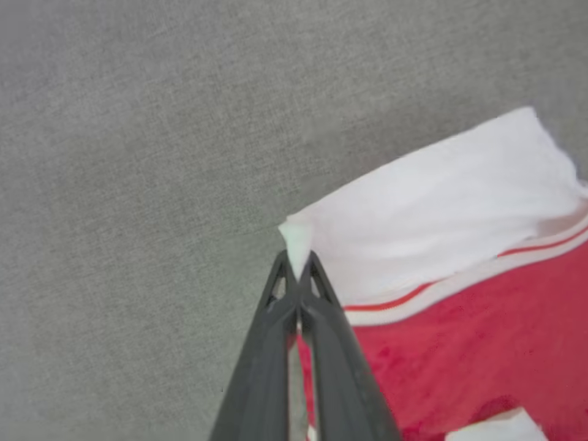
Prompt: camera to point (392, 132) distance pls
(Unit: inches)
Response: roughly 6.0 in

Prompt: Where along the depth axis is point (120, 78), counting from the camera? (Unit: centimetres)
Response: roughly 17.2 cm

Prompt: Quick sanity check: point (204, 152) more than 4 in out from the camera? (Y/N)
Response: Y

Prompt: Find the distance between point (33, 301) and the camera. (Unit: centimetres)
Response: roughly 18.7 cm

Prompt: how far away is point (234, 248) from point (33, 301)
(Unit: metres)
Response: roughly 0.137 m

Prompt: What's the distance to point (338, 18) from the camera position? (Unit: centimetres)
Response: roughly 15.7 cm

